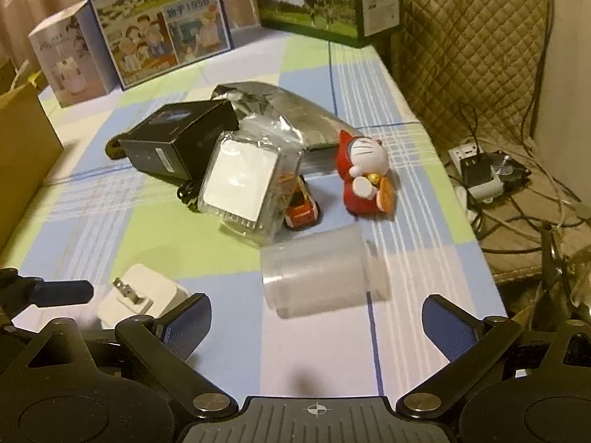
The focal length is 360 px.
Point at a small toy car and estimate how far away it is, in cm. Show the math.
Pixel: (302, 211)
Edges: (290, 201), (321, 212)
Span in pixels = √((321 - 290)² + (212 - 201)²) = 33 px
True span ≈ 2.8 cm
Depth = focal length × true span / span in pixels = 360 × 2.8 / 33 = 30.5 cm
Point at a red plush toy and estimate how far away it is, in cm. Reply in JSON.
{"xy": [365, 175], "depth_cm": 28.7}
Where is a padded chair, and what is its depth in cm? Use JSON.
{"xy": [466, 19], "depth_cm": 65.1}
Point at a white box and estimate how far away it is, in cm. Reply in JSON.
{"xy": [65, 60], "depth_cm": 50.7}
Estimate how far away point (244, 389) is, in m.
0.208
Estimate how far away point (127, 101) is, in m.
0.535
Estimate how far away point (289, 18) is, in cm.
61.3
